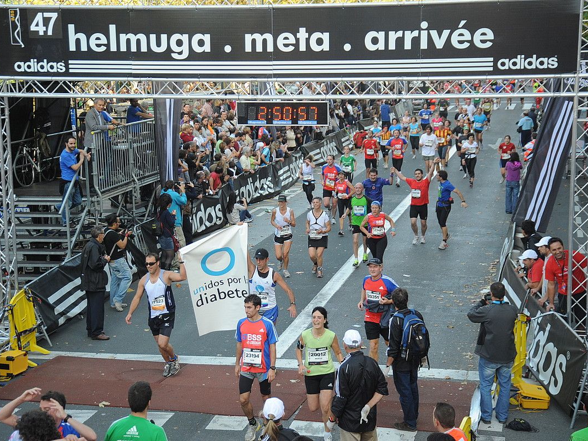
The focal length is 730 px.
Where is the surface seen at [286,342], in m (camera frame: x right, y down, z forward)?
(-0.13, 2.06, 12.38)

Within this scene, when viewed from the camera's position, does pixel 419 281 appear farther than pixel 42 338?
Yes

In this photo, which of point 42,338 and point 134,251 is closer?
point 42,338

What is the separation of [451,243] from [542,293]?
22.6ft

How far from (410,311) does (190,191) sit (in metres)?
10.9

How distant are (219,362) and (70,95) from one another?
4.85m

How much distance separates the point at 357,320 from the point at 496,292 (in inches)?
176

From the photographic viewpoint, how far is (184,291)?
50.9ft

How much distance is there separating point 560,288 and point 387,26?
15.9 ft

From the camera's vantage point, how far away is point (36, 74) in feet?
39.0

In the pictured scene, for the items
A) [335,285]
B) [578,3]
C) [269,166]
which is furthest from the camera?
[269,166]

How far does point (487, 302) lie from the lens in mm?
9540

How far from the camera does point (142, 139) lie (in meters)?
19.0

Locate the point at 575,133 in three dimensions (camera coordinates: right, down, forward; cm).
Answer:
(390, -120, 1009)

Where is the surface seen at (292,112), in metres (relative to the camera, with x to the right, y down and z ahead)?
(-0.02, -2.14, 14.44)

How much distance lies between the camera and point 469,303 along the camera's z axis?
14.1 metres

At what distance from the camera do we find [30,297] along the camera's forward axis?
12300 millimetres

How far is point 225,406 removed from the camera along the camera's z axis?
10084 millimetres

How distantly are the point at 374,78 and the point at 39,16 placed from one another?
543 centimetres

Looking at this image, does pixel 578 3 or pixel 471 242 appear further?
pixel 471 242

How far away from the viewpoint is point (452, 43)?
35.4 feet

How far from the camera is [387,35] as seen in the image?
1101 cm

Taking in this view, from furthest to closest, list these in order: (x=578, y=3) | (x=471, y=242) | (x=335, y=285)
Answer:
(x=471, y=242), (x=335, y=285), (x=578, y=3)
